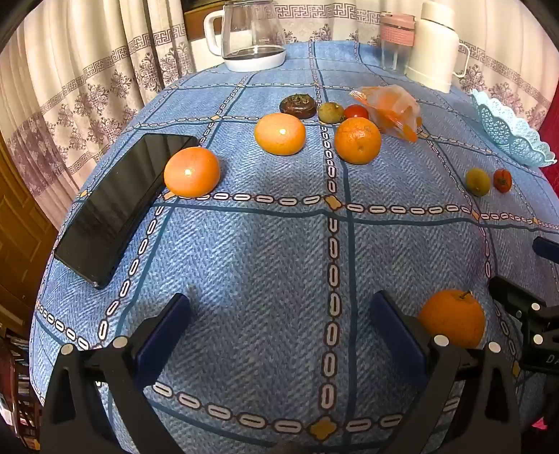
**Distance of the tablecloth at pixel column 268, row 267 from the lens? (in centimetres)**
11.8

**What distance separates the spot at pixel column 141, row 203 from the camera? (in centimetres)**
14.4

**Please report the distance between the lens and the spot at pixel column 328, row 321. (in centimetres)**
9.9

**I'm wondering how far the spot at pixel column 141, row 203 is from the tablecloth at pixel column 268, row 267. (in centimetres)**
11.0

**From where this photo was taken, how far away is the spot at pixel column 419, row 171? (in centimetres)**
16.2

